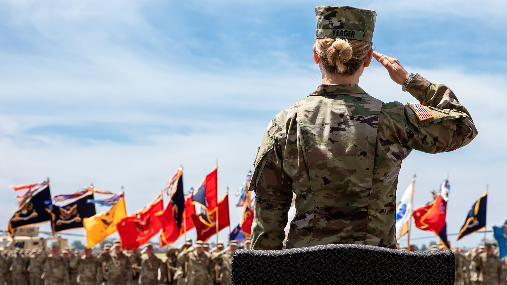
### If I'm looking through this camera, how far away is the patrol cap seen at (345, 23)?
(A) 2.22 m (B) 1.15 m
A

